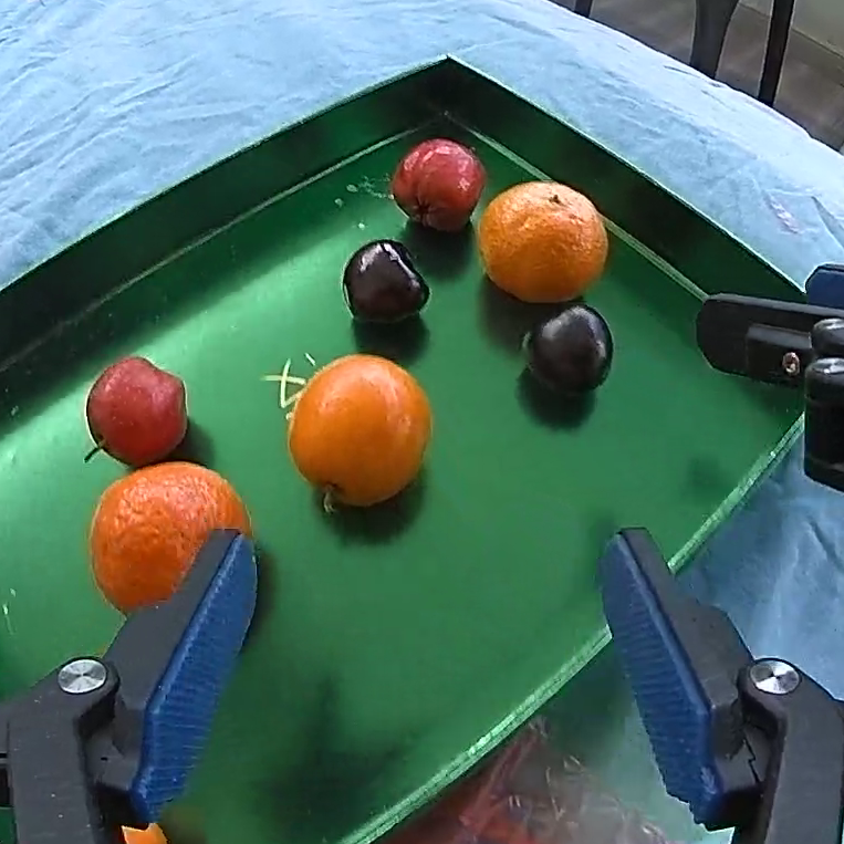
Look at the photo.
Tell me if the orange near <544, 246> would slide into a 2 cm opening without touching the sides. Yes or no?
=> No.
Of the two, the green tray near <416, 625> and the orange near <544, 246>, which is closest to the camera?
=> The green tray, by the look of it.
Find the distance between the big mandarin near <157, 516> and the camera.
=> The depth is 15.4 cm.
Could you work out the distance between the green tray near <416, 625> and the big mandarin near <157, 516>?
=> Around 7.6 cm.
